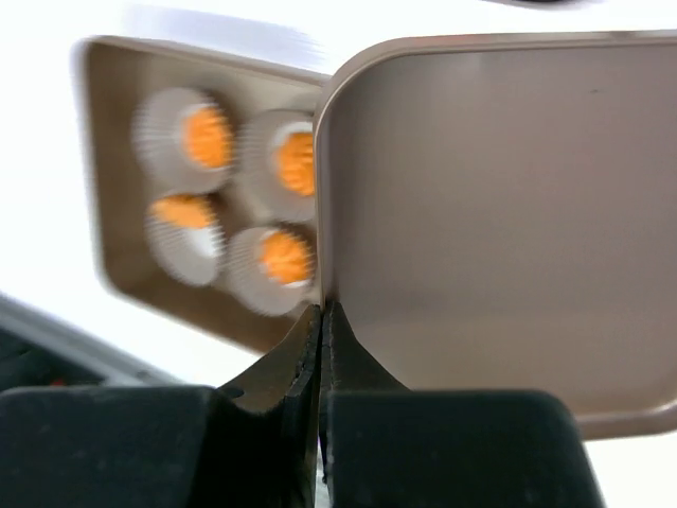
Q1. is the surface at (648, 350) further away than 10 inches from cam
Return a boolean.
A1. False

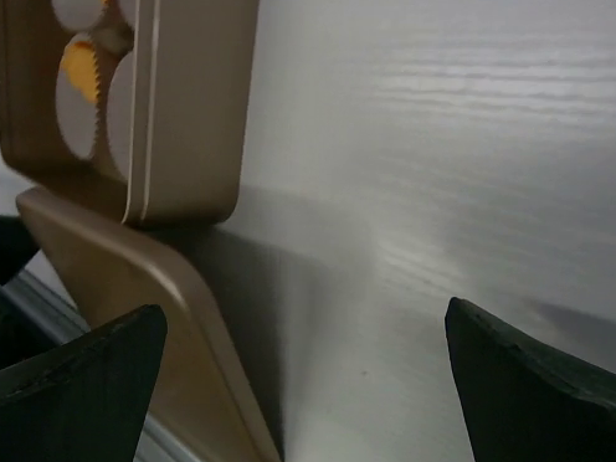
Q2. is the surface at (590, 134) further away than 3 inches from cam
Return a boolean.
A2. True

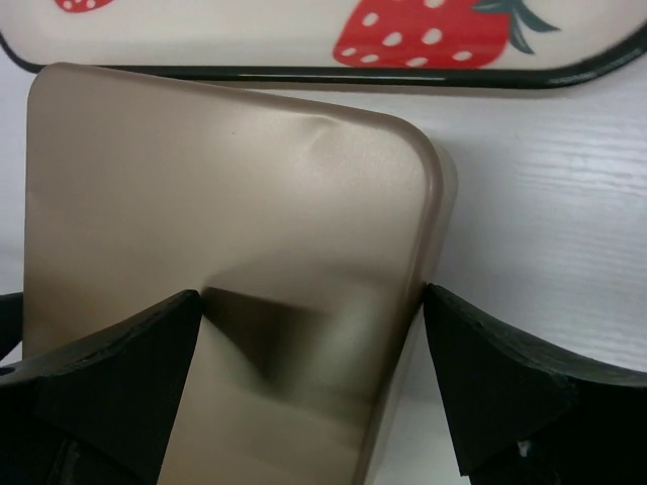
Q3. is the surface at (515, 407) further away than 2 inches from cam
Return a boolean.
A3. True

